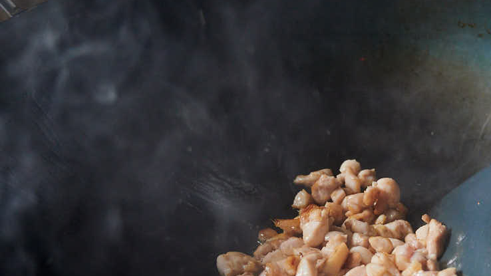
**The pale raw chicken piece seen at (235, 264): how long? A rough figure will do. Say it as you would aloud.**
One inch

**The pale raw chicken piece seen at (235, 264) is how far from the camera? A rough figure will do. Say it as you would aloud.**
Nineteen inches

